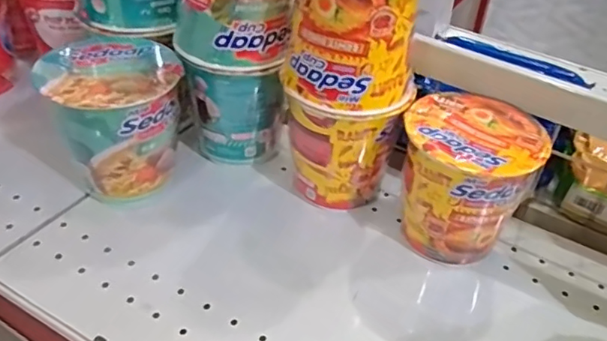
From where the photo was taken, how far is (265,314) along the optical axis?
40.3 centimetres

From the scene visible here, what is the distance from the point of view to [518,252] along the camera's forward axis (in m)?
0.458

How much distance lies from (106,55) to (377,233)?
0.886 feet

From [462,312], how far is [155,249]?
0.247 meters

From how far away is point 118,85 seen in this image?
436 mm

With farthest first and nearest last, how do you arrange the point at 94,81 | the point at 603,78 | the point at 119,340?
1. the point at 603,78
2. the point at 94,81
3. the point at 119,340

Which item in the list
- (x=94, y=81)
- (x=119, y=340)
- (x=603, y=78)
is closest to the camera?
(x=119, y=340)

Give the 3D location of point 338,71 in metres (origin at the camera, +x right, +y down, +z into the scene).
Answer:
(0.026, -0.072, 0.394)

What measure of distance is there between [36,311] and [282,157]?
245mm

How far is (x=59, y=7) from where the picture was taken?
557mm

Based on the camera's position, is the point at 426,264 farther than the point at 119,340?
Yes

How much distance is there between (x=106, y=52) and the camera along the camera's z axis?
1.527 ft

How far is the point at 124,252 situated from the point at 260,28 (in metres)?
0.207

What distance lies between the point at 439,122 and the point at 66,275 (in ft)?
0.995

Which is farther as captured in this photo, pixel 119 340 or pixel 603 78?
pixel 603 78

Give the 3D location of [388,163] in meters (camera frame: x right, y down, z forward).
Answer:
(0.075, -0.007, 0.474)

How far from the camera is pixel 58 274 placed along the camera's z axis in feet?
1.391

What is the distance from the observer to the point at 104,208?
48.0 cm

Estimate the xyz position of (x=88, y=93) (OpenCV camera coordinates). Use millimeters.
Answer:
(-156, -57, 416)

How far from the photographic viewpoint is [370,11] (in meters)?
0.367

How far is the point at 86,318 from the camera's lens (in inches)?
15.58

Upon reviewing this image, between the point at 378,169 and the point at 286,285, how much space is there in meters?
0.125

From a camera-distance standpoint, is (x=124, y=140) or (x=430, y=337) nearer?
(x=430, y=337)
